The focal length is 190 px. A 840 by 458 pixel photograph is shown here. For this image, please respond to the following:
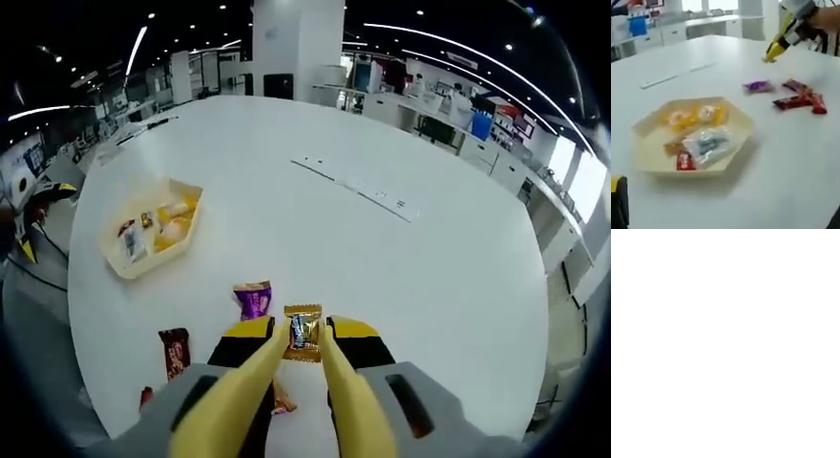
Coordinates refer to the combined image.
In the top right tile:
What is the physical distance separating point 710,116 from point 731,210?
181mm

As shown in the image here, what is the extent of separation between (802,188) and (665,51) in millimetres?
1008

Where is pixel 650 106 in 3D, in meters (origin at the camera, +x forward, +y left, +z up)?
(0.450, 0.193, 0.019)

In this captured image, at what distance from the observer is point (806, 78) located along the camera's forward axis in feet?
1.716

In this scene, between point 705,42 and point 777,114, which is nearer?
point 777,114

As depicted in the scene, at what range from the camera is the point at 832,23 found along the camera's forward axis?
1.116 feet

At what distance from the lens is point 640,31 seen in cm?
216.0

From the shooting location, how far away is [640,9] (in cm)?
479.4

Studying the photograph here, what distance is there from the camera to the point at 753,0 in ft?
12.417

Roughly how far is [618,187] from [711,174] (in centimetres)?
15.8

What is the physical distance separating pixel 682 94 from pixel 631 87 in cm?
21.5

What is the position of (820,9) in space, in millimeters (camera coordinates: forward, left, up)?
(349, -228, 250)

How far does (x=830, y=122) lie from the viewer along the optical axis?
33.3 cm

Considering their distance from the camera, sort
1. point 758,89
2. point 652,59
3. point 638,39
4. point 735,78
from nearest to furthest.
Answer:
point 758,89 → point 735,78 → point 652,59 → point 638,39

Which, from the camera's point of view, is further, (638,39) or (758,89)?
(638,39)

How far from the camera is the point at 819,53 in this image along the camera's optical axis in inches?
30.21

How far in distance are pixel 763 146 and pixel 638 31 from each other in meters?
2.519

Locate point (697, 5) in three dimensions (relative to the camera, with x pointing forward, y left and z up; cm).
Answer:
(518.9, 93.1, 349.0)

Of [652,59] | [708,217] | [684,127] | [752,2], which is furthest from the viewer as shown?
[752,2]

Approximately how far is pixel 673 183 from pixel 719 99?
0.650 feet

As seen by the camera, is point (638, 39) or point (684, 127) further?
point (638, 39)

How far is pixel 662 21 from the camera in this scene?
12.145 feet

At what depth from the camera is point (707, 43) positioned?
1064mm
